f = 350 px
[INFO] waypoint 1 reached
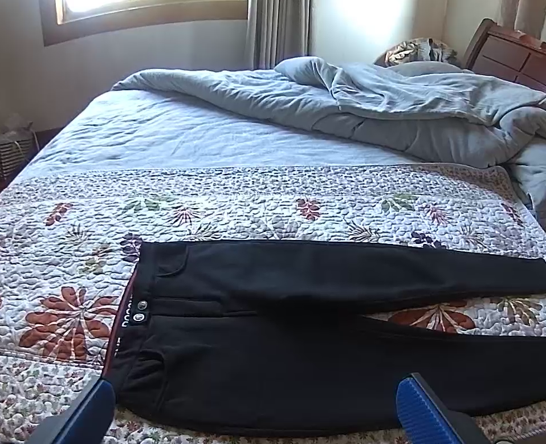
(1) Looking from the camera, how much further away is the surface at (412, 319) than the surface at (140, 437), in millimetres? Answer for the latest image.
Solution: 176 millimetres
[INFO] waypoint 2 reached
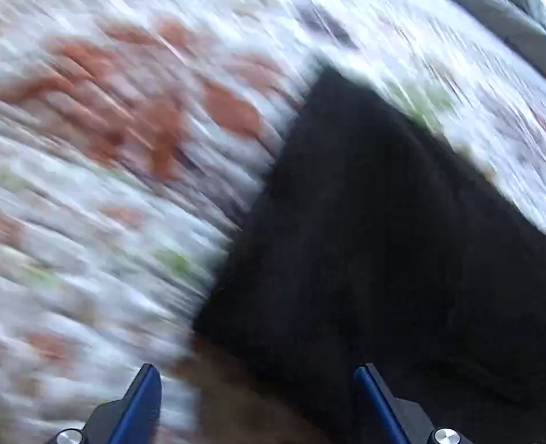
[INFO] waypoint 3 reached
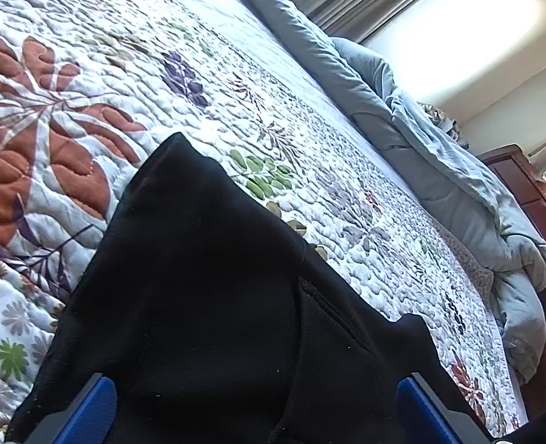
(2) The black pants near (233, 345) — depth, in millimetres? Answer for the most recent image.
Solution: 142 millimetres
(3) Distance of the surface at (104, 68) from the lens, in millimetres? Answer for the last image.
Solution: 234 millimetres
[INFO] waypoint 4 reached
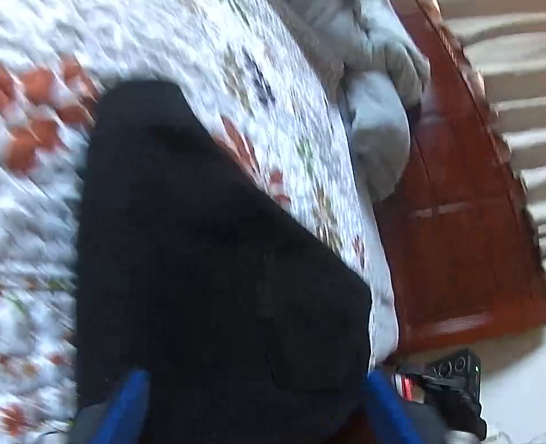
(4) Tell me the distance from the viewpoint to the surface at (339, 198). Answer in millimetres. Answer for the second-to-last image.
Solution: 453 millimetres
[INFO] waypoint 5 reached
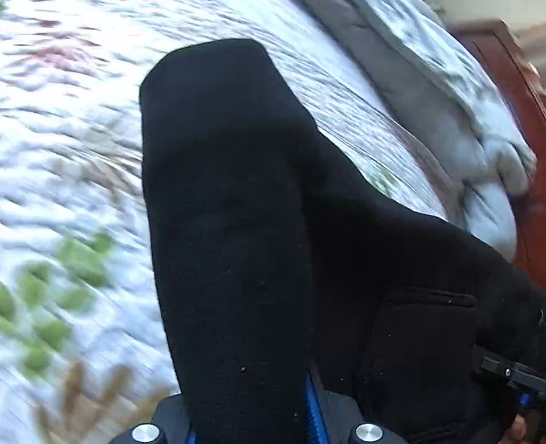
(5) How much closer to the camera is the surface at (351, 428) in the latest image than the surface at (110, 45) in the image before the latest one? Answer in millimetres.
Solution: 148 millimetres
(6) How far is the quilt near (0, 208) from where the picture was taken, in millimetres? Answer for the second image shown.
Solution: 129 millimetres
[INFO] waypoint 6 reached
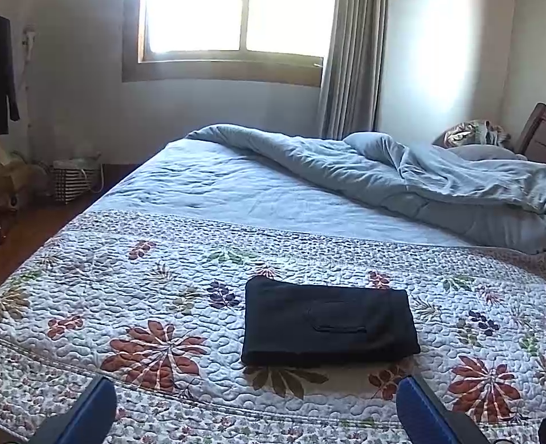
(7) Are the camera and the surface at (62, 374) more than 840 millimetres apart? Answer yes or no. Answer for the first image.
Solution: no
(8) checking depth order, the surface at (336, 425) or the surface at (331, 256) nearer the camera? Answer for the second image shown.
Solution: the surface at (336, 425)
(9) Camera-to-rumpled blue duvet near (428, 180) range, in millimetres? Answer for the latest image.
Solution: 1243 millimetres
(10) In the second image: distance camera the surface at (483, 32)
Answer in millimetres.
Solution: 679 millimetres
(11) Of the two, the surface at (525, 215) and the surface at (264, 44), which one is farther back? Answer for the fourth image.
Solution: the surface at (525, 215)
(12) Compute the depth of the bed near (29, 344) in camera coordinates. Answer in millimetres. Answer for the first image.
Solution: 436 millimetres
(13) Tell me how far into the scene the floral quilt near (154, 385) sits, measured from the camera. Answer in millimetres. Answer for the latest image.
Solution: 489 millimetres
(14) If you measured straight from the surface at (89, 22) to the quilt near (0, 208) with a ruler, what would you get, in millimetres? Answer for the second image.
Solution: 182 millimetres
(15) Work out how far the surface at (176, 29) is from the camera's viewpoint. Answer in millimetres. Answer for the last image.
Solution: 2210 millimetres
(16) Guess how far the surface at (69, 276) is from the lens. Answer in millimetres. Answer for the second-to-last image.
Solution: 185 millimetres
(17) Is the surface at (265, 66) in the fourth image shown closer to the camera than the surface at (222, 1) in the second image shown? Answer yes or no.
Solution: no
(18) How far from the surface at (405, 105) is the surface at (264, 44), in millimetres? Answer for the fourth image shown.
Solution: 777 millimetres
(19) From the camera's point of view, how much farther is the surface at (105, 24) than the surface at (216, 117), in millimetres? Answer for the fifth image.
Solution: 188 millimetres
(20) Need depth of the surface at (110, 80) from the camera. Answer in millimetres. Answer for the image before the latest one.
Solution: 266 millimetres
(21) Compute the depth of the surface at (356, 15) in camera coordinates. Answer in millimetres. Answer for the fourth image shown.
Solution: 770 millimetres
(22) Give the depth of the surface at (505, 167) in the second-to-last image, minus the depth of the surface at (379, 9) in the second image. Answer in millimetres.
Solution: 480 millimetres
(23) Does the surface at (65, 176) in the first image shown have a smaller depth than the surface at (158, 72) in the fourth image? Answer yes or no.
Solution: no
